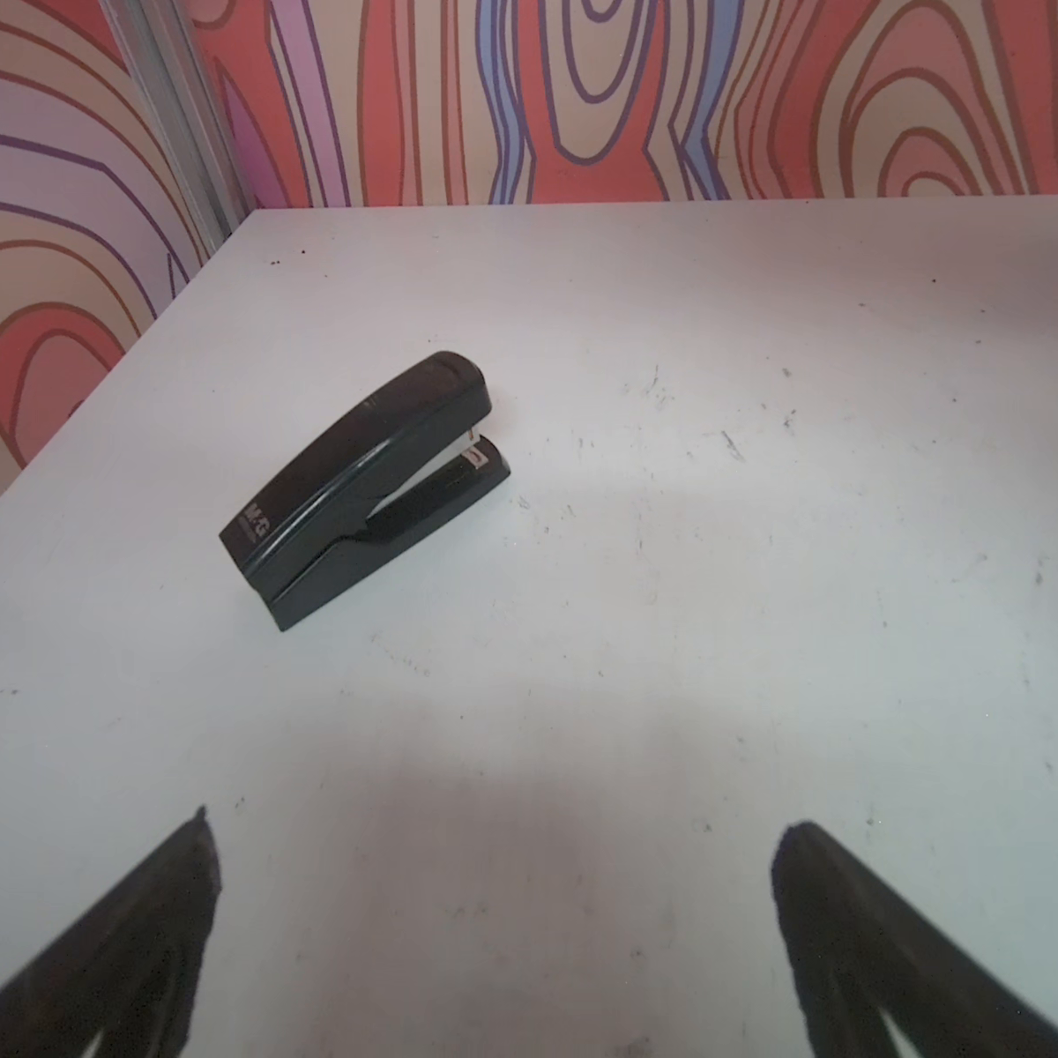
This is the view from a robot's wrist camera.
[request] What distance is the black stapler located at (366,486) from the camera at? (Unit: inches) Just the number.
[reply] 7.6
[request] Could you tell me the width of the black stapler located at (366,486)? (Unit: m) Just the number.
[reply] 0.048
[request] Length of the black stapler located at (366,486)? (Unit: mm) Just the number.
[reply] 97
